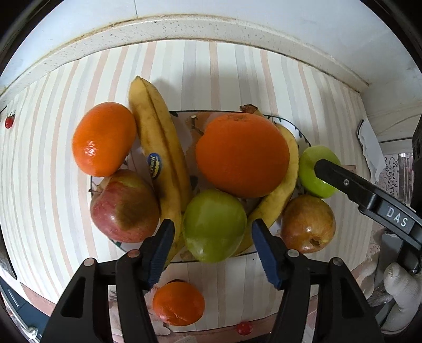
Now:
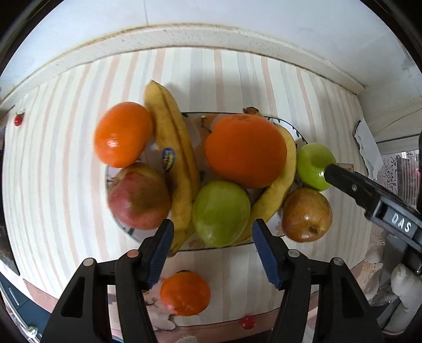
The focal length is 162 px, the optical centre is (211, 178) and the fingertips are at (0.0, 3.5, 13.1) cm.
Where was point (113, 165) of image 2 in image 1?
[94, 174]
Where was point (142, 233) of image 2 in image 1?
[129, 245]
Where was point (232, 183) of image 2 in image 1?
[226, 194]
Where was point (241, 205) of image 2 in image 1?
[236, 216]
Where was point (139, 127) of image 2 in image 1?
[120, 131]
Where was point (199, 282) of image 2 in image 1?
[192, 291]
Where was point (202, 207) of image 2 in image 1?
[193, 220]
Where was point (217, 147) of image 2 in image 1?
[209, 151]
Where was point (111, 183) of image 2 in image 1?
[95, 193]
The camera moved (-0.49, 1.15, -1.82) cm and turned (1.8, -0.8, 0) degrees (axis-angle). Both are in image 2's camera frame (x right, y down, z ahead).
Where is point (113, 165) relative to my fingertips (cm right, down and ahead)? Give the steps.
Match in image 1: (94, 174)
Lens distortion: too large to triangulate
Estimated depth ≈ 12.3 cm
Right of the camera ≈ -8.6 cm
Down from the camera ≈ -1.2 cm
From the fingertips = (right, down, depth) - fingertips = (-8.6, -1.2, 12.3) - (0.0, 3.5, 13.1) = (-8.6, -4.7, -0.8) cm
Would closing now pinch that exact spot? no
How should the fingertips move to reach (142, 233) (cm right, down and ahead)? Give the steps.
Match in image 1: (129, 245)
Lens distortion: too large to triangulate
Estimated depth ≈ 16.5 cm
Right of the camera ≈ -7.9 cm
Down from the camera ≈ 6.2 cm
From the fingertips = (right, down, depth) - fingertips = (-7.9, 6.2, 16.5) - (0.0, 3.5, 13.1) = (-7.9, 2.7, 3.4) cm
Would closing now pinch that exact spot? no
